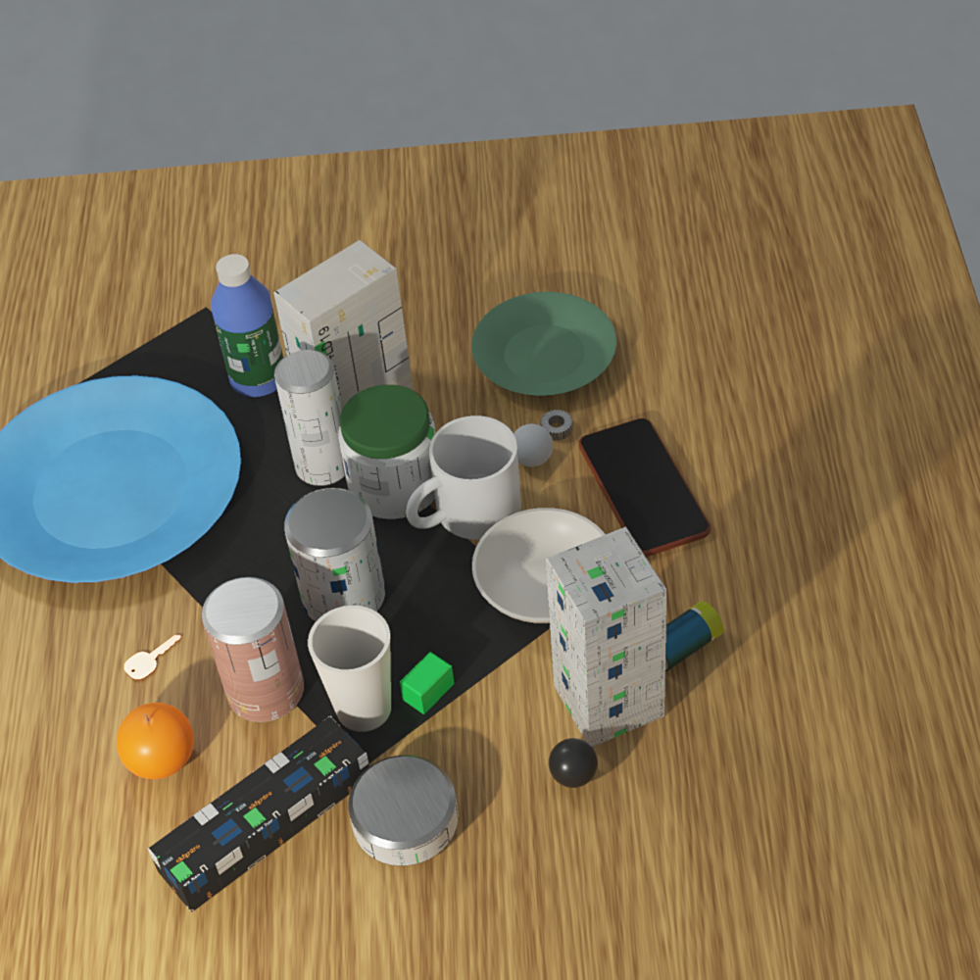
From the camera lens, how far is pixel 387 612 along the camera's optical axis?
5.197 feet

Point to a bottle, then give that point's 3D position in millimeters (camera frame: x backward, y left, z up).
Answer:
(246, 327), at (-1691, 228, 152)

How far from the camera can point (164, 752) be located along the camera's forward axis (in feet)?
4.762

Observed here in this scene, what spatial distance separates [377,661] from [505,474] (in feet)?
0.772

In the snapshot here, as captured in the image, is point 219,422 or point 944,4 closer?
point 219,422

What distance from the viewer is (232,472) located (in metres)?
1.671

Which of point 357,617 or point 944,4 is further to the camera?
point 944,4

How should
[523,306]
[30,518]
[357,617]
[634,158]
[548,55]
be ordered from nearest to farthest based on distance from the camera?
[357,617] → [30,518] → [523,306] → [634,158] → [548,55]

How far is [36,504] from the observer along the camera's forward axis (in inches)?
66.35

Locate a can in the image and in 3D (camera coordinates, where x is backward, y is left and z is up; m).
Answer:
(253, 649), at (-1.434, 0.188, -0.127)

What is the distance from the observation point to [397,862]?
1416 mm

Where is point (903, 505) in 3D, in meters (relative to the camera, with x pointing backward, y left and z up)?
(-1.624, -0.372, -0.014)

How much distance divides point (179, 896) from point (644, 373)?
0.674 meters

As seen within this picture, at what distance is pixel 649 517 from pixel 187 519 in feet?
1.381

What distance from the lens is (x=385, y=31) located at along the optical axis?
11.413 ft

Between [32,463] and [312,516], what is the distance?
0.350m

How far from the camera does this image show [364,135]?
3.280 meters

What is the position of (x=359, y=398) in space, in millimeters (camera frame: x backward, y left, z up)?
(-1617, 117, 82)

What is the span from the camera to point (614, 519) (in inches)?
64.36
